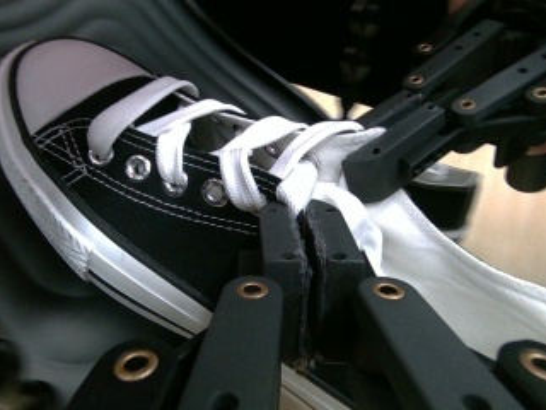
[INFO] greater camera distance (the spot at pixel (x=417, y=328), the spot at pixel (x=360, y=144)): The spot at pixel (x=360, y=144)
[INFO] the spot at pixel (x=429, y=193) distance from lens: 33.5 cm
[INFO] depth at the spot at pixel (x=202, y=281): 11.0 cm
